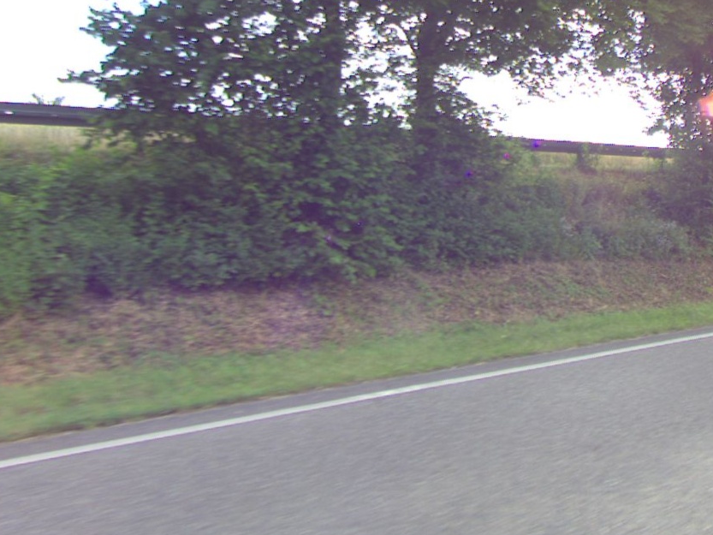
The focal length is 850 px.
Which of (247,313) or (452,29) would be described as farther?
(452,29)

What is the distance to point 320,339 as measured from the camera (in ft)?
34.3

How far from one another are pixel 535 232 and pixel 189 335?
7901mm

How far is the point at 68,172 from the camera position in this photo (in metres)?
11.1

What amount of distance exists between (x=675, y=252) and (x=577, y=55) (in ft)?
14.9

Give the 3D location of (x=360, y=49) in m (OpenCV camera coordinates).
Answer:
(0.07, -3.47, 13.82)

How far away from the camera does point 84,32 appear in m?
10.7

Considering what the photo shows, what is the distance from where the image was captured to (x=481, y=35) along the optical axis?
13.1 meters

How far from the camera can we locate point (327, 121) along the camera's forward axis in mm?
12344

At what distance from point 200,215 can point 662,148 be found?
54.8ft

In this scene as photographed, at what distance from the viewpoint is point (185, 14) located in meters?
10.7

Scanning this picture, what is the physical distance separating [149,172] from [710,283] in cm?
1208

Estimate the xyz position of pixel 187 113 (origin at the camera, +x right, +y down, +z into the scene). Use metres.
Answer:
(-2.32, -2.05, 11.70)

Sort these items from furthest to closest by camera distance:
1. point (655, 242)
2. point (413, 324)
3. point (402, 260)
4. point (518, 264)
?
point (655, 242), point (518, 264), point (402, 260), point (413, 324)

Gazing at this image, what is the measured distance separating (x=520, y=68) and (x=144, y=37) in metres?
7.65

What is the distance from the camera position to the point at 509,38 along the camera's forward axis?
1350 cm

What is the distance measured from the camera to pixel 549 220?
52.2 ft

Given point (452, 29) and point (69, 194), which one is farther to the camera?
point (452, 29)

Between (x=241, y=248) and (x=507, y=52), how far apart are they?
24.0 ft

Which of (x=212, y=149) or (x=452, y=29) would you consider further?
(x=452, y=29)

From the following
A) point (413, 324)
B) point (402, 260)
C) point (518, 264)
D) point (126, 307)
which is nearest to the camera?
point (126, 307)

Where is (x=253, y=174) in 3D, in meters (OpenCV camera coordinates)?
(-1.45, -1.28, 12.03)

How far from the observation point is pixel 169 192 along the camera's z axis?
11956 mm
